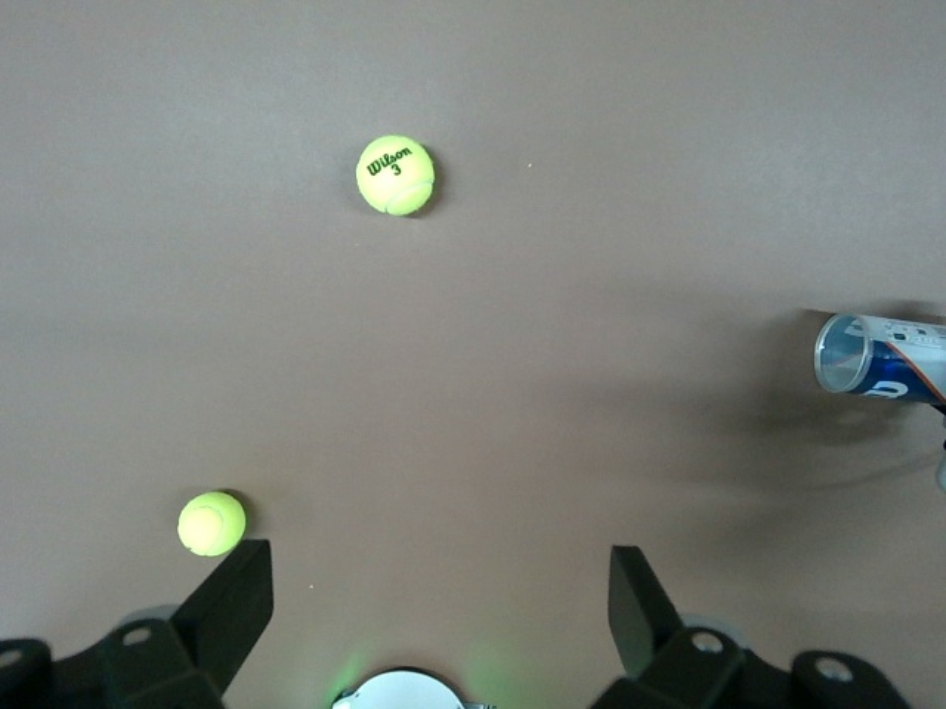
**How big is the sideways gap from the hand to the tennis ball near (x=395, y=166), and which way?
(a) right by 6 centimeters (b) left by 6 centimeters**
(b) left by 6 centimeters

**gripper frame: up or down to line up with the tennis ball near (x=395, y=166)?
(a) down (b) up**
(b) up

